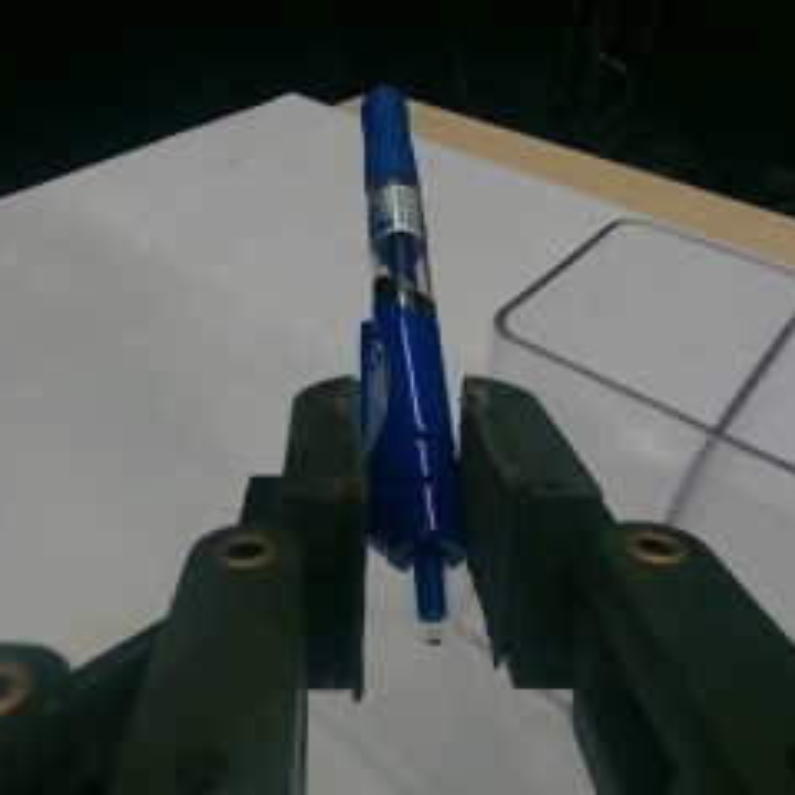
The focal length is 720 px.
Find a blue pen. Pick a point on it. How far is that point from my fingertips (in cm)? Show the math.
Where the fingertips would meet: at (403, 438), depth: about 11.2 cm
Blue pen: at (412, 468), depth: about 9.0 cm
Ahead = object depth - fingertip depth = 9.0 - 11.2 = -2.2 cm
Right of the fingertips: about -0.1 cm
Down from the fingertips: about 0.2 cm
Total distance = sqrt(ahead^2 + right^2 + down^2) = sqrt((-2.2)^2 + (-0.1)^2 + 0.2^2) = 2.2 cm
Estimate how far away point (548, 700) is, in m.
0.183
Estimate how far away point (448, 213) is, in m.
0.383
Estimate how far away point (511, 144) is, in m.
0.502
